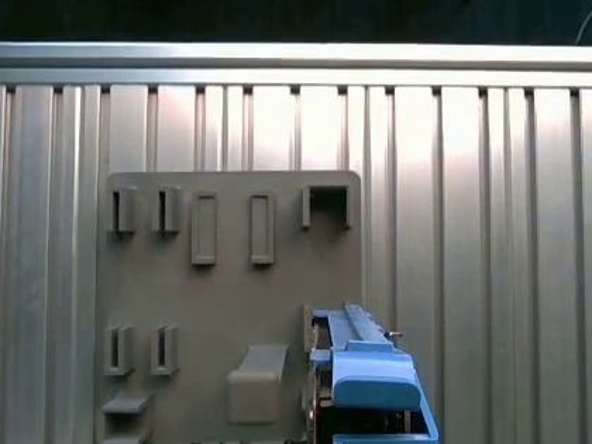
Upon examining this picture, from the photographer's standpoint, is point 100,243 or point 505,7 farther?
point 505,7

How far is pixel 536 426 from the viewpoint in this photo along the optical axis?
447 mm

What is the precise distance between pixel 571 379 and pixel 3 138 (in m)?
0.511

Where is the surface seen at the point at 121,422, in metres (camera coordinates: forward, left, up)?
(0.429, 0.132, -0.152)

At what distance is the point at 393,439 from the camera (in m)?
0.106

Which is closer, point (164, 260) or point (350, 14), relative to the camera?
point (164, 260)

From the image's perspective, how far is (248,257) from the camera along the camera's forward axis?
0.450m

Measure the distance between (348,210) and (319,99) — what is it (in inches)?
3.95

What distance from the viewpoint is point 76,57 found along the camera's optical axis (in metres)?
0.471

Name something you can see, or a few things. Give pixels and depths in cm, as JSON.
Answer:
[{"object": "grey fixture plate", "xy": [230, 303], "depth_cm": 45.0}]

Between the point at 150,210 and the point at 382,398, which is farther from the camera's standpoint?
the point at 150,210

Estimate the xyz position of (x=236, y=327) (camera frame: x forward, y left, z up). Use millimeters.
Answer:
(449, 47, -84)

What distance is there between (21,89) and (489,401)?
46.5cm

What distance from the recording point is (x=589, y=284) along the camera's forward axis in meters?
0.451

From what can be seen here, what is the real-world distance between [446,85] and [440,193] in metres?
0.092

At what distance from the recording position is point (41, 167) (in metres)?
0.469

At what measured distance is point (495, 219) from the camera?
456 millimetres

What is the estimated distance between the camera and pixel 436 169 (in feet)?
1.512
